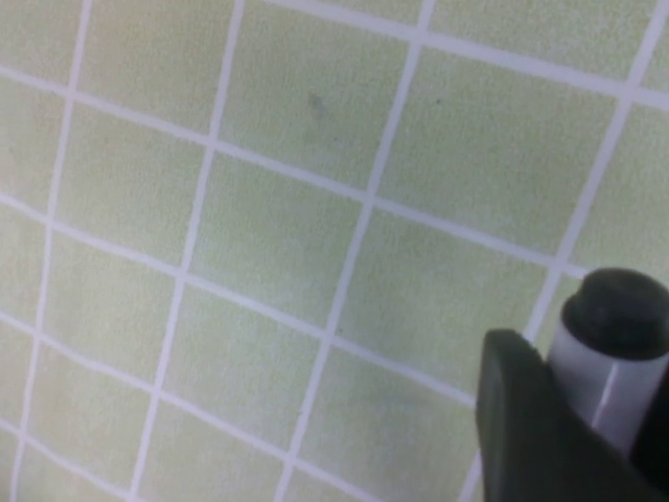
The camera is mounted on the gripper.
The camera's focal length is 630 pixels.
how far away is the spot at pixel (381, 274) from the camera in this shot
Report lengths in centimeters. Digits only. 17.0
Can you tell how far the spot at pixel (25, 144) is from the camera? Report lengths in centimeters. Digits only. 20.6
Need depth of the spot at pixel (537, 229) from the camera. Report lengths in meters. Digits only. 0.153
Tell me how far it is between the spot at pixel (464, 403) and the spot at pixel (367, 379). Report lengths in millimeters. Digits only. 27
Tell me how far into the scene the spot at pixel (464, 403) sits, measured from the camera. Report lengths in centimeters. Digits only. 16.8
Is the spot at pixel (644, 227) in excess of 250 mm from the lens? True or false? False.
